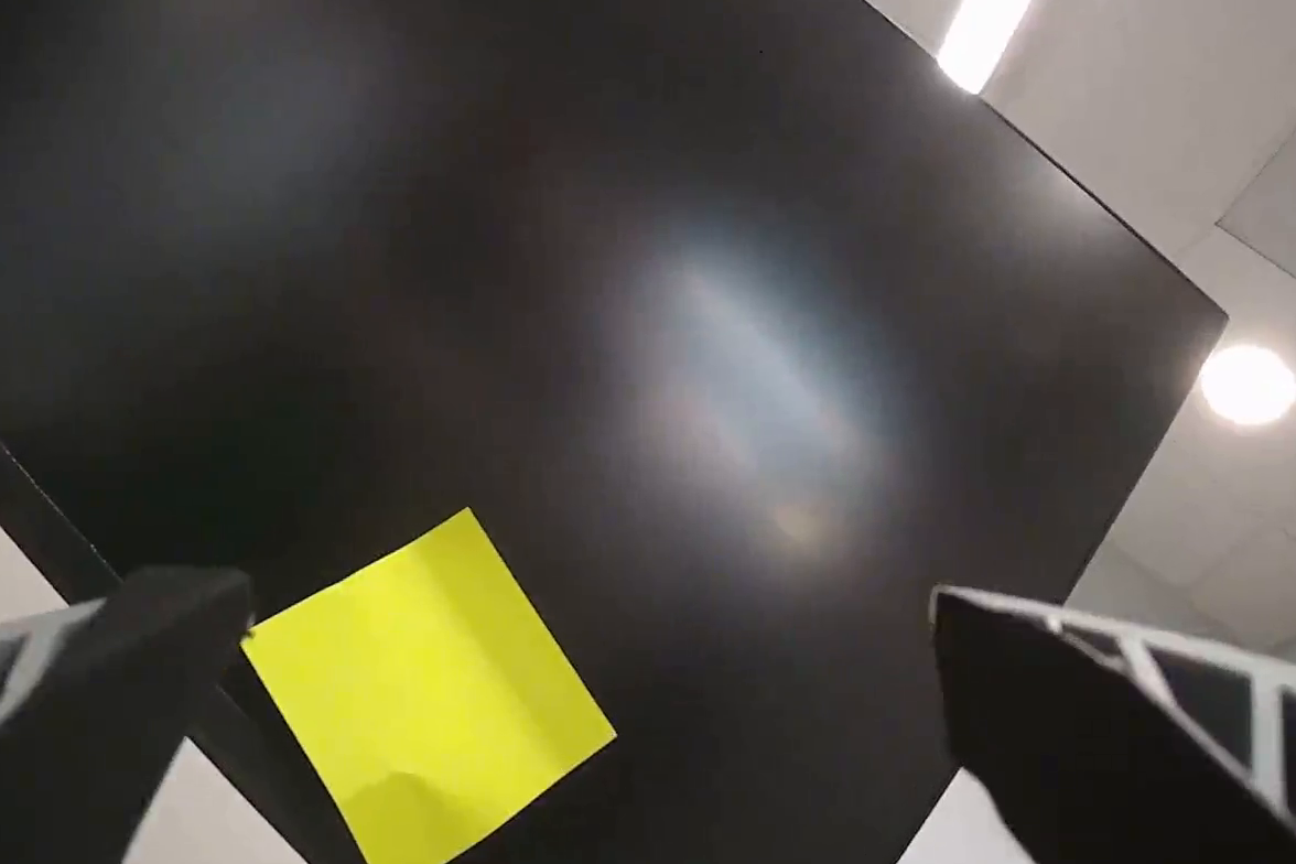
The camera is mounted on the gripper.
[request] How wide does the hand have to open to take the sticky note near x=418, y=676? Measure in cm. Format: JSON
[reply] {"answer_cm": 7.3}
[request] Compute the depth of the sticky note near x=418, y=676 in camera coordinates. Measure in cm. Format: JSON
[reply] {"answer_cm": 28.0}
